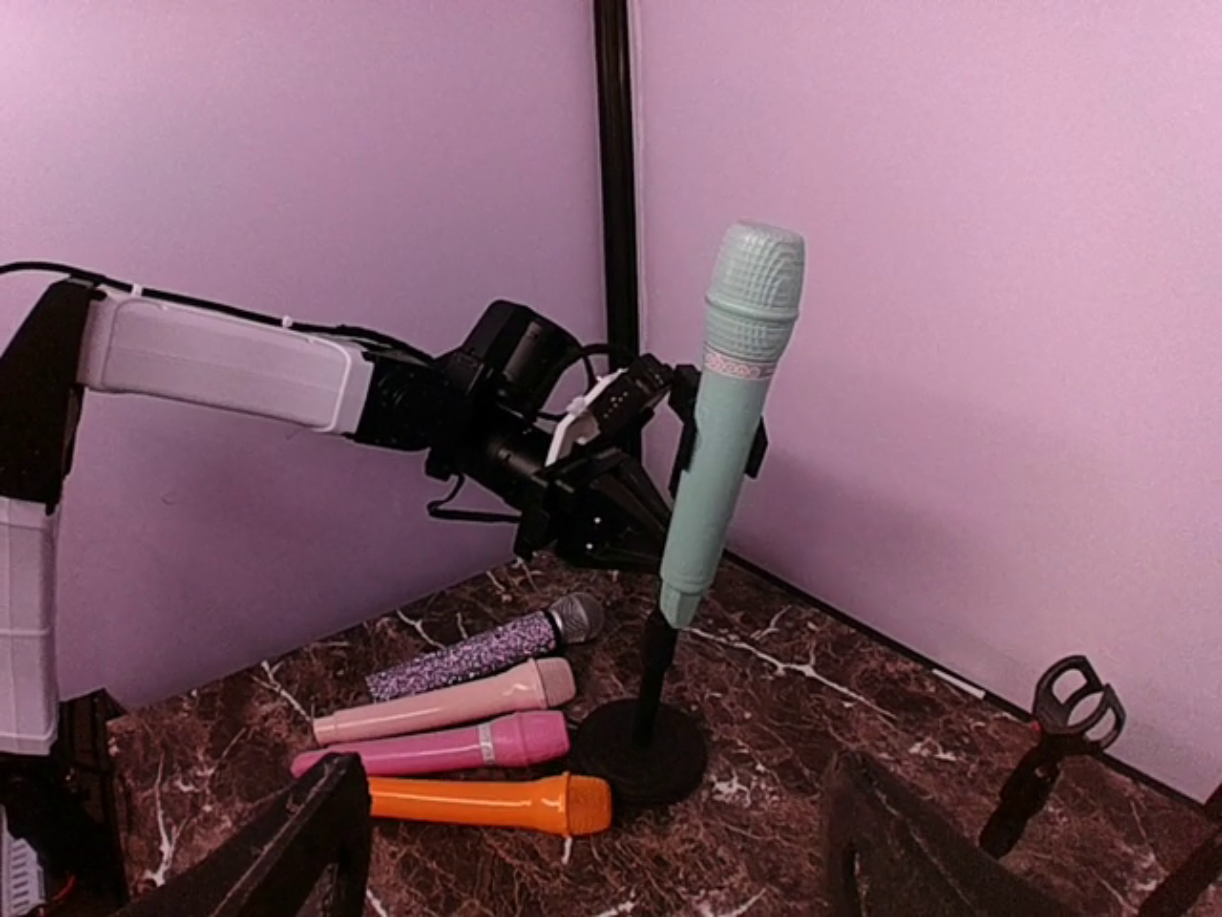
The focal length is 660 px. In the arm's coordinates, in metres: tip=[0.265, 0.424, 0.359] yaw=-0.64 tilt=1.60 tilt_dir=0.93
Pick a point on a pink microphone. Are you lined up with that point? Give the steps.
Pink microphone: pixel (520, 740)
Going straight down, the gripper lands: below the picture
Gap right in the picture ≈ -0.065 m
Gap up in the picture ≈ 0.283 m
Picture right, in the arm's axes = (cos(yaw), sin(yaw)) = (cos(-0.64), sin(-0.64)) = (0.802, -0.597)
Picture up, in the arm's axes = (-sin(yaw), cos(yaw)) = (0.597, 0.802)
Move = gap right · picture right + gap up · picture up = -0.065 · (0.802, -0.597) + 0.283 · (0.597, 0.802) = (0.117, 0.266) m
New position = tip + move = (0.265, 0.424) + (0.117, 0.266) = (0.382, 0.690) m
Length of the move = √(0.117² + 0.266²) = 0.291 m
Lined up (within 0.02 m)? 0.291 ≥ 0.02, so no
